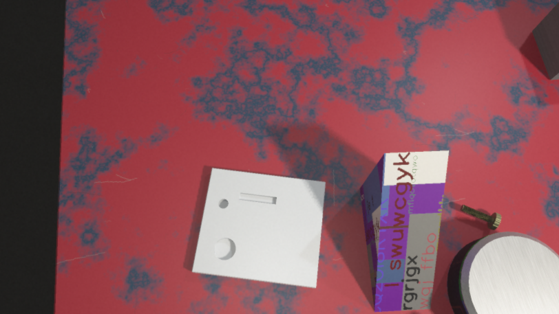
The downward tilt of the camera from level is 70°.
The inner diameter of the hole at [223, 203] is 0.8 cm.
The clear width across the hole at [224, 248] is 1.7 cm.
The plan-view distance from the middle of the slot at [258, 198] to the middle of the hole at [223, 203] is 2.9 cm.
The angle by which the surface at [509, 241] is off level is 0°.
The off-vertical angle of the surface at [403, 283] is 49°.
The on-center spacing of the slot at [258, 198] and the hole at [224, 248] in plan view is 4.8 cm.
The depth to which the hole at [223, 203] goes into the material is 0.7 cm.
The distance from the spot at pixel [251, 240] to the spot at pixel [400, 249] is 11.4 cm.
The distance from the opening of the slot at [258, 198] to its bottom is 0.3 cm.
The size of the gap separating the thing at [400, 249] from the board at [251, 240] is 3.0 cm.
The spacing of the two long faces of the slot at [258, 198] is 0.6 cm.
